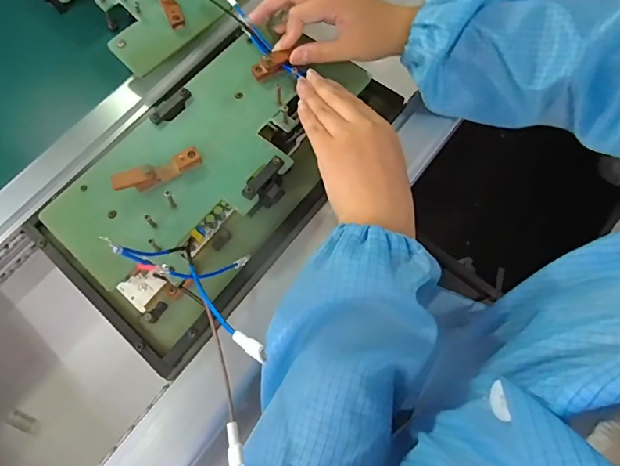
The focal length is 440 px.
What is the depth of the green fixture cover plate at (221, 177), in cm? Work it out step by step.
Opposite edges: (83, 266), (292, 83)
Real size: about 24.5 cm
Size in the image = sqrt((292 - 83)^2 + (266 - 83)^2) = 278 px
Depth = focal length * real size / size in the image = 440 * 24.5 / 278 = 38.8 cm
